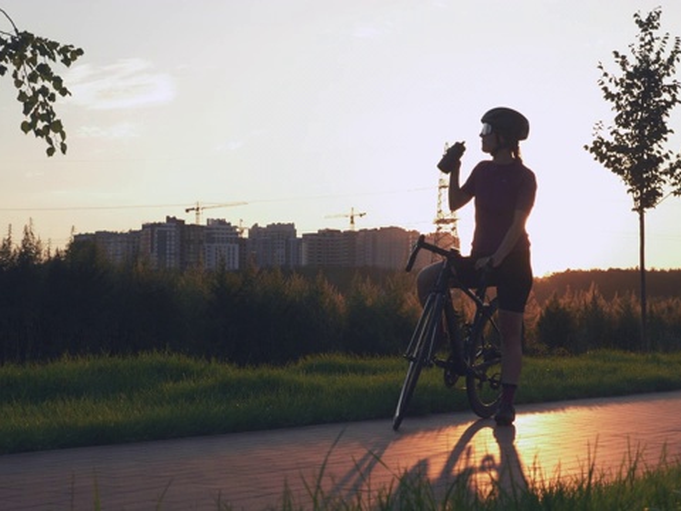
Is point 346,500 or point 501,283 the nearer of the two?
point 346,500

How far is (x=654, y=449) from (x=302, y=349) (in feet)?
47.1

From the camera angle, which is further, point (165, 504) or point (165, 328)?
point (165, 328)

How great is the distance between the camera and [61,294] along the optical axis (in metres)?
19.0

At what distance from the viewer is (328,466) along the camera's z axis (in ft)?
21.6

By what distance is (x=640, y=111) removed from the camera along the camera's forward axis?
77.8 ft

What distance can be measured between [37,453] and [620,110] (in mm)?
18633

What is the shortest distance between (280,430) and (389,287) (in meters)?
16.1

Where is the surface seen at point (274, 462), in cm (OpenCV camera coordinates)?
(-37, 117, 679)

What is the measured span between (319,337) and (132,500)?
16.4 meters

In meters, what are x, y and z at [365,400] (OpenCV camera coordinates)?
(0.20, 1.18, 9.72)

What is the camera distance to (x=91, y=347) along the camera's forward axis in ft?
62.9

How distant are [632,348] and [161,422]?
21.5 metres

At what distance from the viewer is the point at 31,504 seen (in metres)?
5.38

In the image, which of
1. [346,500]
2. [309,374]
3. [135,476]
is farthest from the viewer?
[309,374]

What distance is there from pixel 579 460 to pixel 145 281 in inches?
568

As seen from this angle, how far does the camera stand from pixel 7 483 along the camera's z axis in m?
6.06

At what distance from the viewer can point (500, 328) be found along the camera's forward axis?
30.7 ft

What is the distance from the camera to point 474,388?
9.26 m

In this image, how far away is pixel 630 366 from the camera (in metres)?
15.5

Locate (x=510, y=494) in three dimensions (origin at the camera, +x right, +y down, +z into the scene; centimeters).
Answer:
(72, 102, 510)

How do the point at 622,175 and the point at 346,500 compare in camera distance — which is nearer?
the point at 346,500

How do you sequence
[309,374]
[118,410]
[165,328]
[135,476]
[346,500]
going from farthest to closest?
[165,328]
[309,374]
[118,410]
[135,476]
[346,500]
